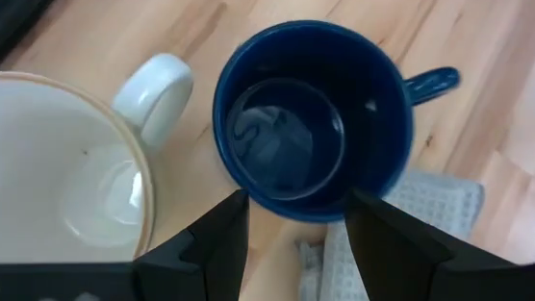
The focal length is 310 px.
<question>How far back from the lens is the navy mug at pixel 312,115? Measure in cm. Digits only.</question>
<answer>21.4</answer>
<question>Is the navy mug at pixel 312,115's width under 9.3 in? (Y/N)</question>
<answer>Y.</answer>
